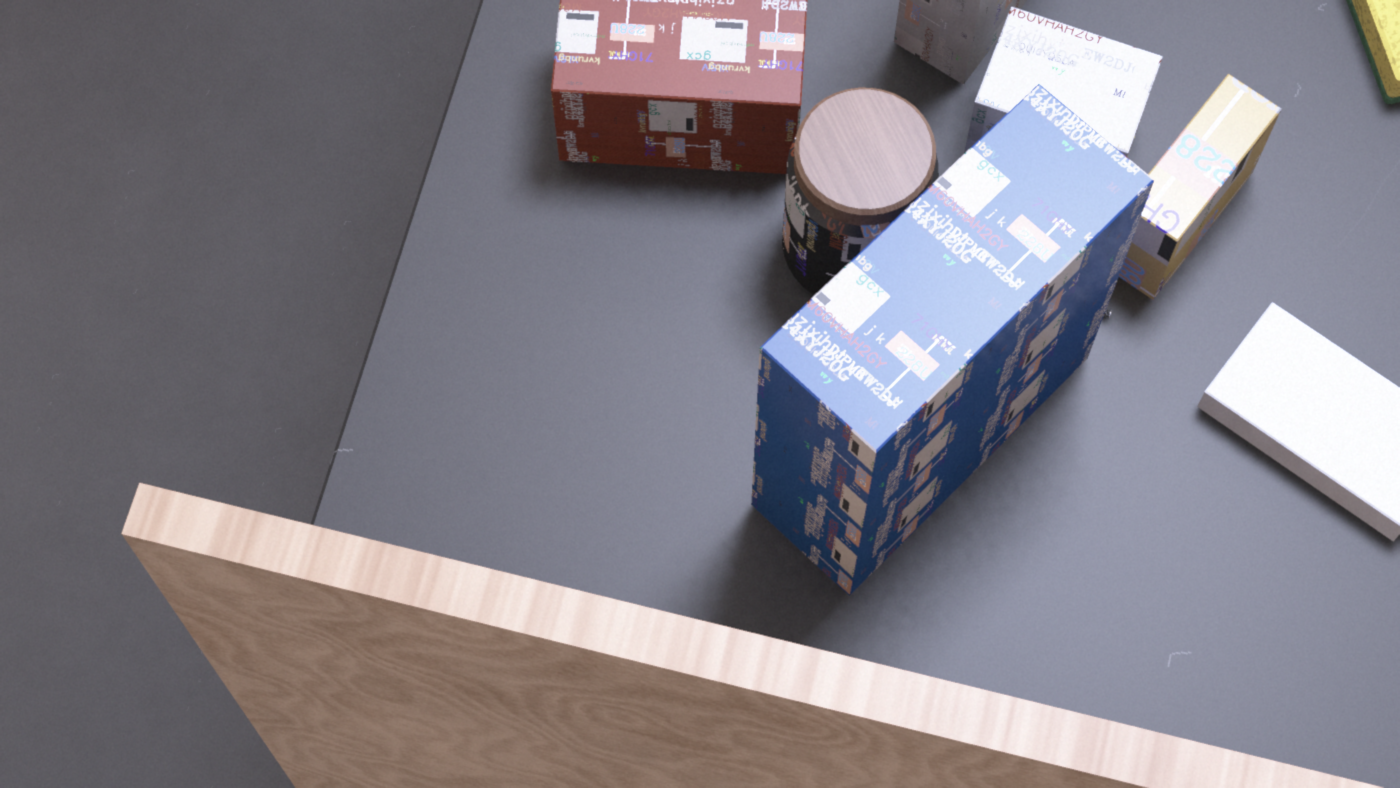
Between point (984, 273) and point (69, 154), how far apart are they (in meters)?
1.289

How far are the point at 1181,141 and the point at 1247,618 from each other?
216mm

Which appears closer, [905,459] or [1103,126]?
[905,459]

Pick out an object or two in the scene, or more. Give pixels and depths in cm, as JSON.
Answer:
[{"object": "box", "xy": [1198, 181], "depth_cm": 115.1}]

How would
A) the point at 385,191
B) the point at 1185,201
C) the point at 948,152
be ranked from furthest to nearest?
1. the point at 385,191
2. the point at 948,152
3. the point at 1185,201

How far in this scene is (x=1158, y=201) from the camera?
1.147m

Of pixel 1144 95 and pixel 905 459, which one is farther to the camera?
pixel 1144 95

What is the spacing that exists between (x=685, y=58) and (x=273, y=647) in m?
0.333

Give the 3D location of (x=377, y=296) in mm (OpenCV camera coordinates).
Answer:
(-260, -79, 2068)

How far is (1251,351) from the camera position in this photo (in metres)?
1.172

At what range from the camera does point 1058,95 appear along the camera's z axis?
1162mm

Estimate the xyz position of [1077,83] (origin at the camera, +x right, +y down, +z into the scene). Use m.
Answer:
(0.171, -0.141, 1.164)

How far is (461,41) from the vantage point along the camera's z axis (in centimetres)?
215.2

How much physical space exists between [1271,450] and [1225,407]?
0.030 metres

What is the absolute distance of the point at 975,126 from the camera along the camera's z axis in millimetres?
1183

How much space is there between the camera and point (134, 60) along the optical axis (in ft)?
7.039

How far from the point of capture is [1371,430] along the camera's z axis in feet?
3.799

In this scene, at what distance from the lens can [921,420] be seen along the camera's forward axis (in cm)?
99.6
